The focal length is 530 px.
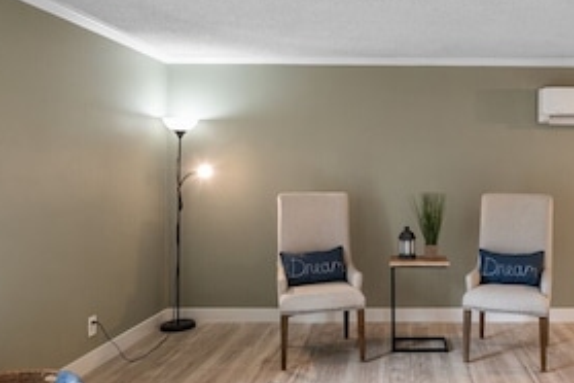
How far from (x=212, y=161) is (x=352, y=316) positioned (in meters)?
1.84

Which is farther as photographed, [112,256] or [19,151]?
[112,256]

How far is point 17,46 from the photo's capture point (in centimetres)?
329

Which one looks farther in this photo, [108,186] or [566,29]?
[108,186]

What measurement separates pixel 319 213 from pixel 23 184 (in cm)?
194

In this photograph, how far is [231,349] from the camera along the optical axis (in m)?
4.26

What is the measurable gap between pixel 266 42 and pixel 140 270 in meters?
2.05

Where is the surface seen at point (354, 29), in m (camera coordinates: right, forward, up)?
(0.49, 3.62, 1.12)

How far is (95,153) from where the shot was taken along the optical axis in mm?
3996

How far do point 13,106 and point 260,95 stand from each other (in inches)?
79.2

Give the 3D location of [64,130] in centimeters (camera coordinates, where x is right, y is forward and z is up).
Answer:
(-129, 368, 38)

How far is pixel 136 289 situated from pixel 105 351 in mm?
554

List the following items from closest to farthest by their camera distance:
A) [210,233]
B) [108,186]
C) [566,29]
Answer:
[566,29] → [108,186] → [210,233]

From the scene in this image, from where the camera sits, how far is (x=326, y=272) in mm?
4131

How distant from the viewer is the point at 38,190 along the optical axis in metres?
3.48

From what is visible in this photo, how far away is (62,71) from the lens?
3.66m

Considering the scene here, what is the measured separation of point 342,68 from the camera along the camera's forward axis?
4.66 meters

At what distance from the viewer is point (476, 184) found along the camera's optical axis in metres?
4.42

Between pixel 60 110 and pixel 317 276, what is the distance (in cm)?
201

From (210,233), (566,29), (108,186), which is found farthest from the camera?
(210,233)

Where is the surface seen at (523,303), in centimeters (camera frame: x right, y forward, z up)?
(163, 339, -77)

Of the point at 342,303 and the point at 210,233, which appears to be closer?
the point at 342,303

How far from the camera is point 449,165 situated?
4.46 meters
